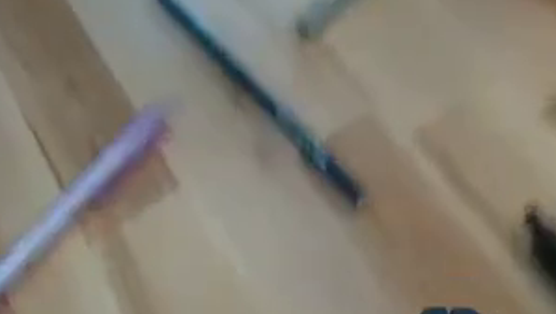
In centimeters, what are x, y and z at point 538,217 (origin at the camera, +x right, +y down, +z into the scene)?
(9.5, 2.2, 20.9)

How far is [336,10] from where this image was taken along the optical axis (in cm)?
29.1

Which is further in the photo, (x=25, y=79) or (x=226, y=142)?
(x=25, y=79)

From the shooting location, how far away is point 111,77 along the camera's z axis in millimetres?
304

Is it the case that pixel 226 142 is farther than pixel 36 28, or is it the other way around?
pixel 36 28

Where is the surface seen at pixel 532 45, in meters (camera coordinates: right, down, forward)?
(0.110, -0.049, 0.252)

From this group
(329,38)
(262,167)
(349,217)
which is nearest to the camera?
(349,217)

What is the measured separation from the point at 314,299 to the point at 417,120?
0.09 meters

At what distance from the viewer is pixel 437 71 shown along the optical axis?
0.26 m

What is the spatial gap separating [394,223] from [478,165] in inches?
1.60

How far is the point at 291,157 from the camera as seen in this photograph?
0.835 feet

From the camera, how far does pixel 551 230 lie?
0.670 feet

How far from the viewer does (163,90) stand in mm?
291

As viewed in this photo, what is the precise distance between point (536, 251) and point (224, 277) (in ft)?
0.38

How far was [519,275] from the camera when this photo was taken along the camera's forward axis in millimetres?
202

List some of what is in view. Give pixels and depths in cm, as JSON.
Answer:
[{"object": "dark pen", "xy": [256, 88], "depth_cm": 27.6}, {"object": "purple crayon", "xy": [41, 238], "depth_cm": 26.3}]

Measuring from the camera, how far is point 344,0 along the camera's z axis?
293mm

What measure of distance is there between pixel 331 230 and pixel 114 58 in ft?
0.47
